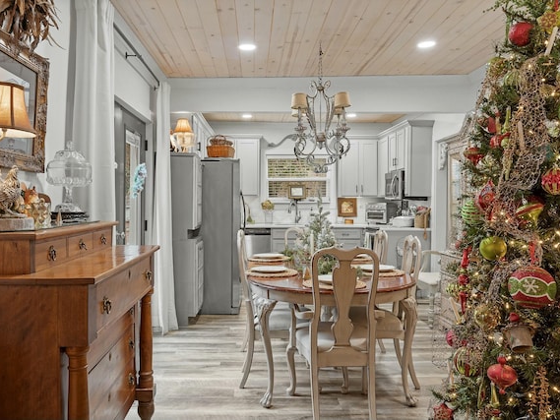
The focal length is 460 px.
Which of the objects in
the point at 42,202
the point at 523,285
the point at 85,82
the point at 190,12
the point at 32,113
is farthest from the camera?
the point at 190,12

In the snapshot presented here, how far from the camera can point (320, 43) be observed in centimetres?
381

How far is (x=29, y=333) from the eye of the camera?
137 centimetres

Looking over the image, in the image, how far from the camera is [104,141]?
277cm

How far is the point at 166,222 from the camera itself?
4.49 meters

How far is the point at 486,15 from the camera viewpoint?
10.7 ft

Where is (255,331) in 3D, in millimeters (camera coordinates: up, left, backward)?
(-908, 184, -3418)

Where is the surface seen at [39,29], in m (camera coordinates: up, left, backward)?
(0.80, 1.06, -2.00)

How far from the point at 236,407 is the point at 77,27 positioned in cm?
245

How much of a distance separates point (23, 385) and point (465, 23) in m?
3.51

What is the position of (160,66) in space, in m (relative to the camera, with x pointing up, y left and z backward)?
(1.39, 1.15, -4.42)

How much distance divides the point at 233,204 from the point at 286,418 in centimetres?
291

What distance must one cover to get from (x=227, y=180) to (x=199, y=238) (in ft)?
2.43

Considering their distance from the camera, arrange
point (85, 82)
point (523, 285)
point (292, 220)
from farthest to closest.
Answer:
point (292, 220)
point (85, 82)
point (523, 285)

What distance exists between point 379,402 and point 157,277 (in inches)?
93.1

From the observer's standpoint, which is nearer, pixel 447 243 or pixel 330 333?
pixel 330 333

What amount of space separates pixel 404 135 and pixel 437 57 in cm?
216

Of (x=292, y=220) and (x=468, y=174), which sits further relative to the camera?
(x=292, y=220)

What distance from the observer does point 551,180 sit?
141 cm

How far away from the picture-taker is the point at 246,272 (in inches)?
131

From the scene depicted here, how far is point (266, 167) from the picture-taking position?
755 cm

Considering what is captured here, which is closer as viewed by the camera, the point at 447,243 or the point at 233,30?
the point at 233,30

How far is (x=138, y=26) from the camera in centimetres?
340
